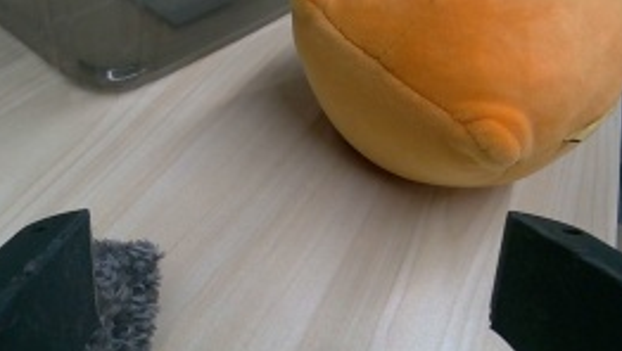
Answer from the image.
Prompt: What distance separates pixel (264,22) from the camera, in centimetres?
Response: It's about 30.5 centimetres away.

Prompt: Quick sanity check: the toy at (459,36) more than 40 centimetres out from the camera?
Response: Nope

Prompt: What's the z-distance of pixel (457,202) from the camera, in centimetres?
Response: That's 24.3 centimetres.

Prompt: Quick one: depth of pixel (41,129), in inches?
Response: That's 8.4 inches.

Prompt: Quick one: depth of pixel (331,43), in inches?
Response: 7.8 inches, roughly.

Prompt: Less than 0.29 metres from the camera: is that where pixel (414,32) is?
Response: Yep

